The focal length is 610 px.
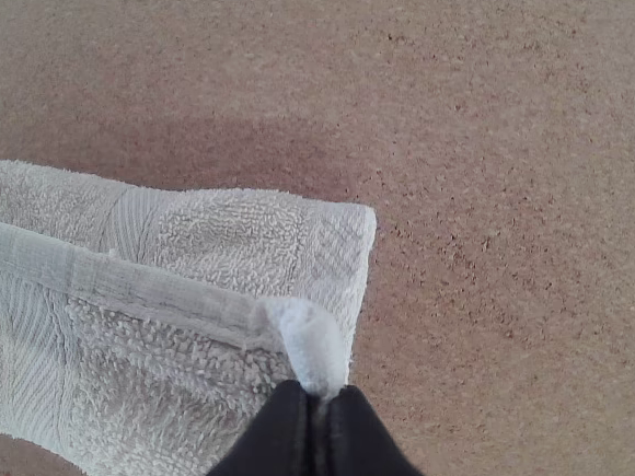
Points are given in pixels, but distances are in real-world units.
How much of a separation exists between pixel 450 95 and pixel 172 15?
0.374ft

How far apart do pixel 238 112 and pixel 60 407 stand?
0.122 m

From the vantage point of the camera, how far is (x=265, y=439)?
0.069 meters

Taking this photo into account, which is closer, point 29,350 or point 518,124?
point 29,350

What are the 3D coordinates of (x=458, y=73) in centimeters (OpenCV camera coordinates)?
(4.8, -5.7, 19.7)

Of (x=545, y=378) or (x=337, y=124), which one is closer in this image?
(x=545, y=378)

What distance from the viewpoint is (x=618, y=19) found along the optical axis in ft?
0.626

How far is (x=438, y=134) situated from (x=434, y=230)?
33 mm

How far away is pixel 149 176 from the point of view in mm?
211

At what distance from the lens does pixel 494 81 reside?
0.639 ft

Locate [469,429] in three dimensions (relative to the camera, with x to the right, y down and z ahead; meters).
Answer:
(0.048, 0.061, 0.180)

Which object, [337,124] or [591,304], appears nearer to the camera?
[591,304]

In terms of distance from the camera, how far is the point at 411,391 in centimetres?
18.5

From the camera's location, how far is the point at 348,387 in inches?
3.53

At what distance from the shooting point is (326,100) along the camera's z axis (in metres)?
0.204

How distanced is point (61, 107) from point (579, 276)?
0.208 m

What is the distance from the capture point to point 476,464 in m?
0.178
